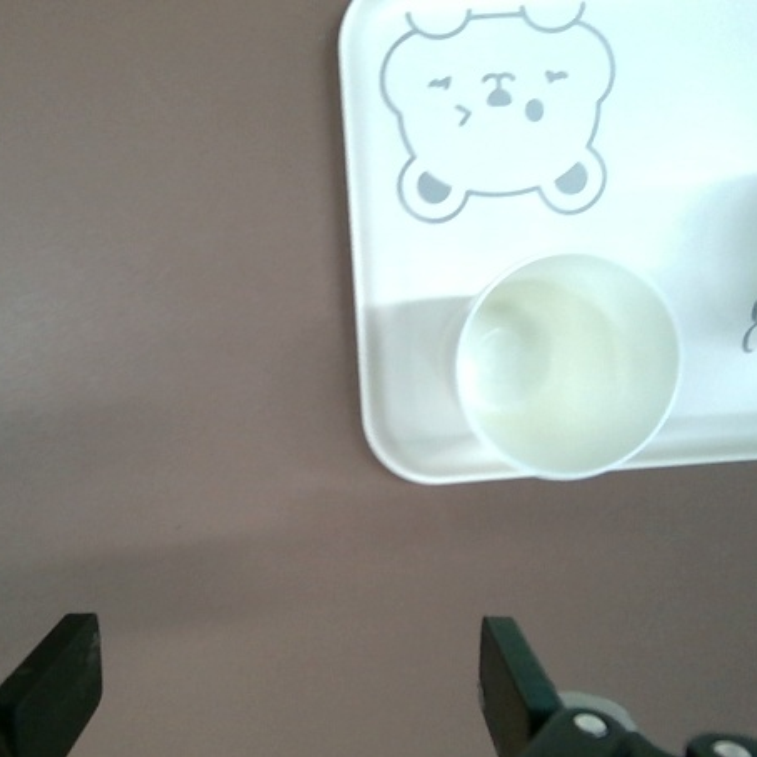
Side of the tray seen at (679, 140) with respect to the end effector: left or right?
To grasp the tray seen at (679, 140), the jaws have to slide right.
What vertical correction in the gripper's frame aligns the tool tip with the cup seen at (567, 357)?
The up/down offset of the cup seen at (567, 357) from the tool axis, in the tool frame, is 7.3 cm up.
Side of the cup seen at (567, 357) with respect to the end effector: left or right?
To grasp the cup seen at (567, 357), the jaws have to slide right.
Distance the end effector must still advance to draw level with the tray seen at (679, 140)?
Depth-wise, along the approach, the tray seen at (679, 140) lies in front of the fingers by 13.8 cm.
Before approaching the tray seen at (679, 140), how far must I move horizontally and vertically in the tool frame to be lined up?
The alignment correction needed for the tray seen at (679, 140) in gripper coordinates is 16.6 cm right and 17.0 cm up.
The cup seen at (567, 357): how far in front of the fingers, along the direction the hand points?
The along-axis distance from the fingertips to the cup seen at (567, 357) works out to 13.8 cm.
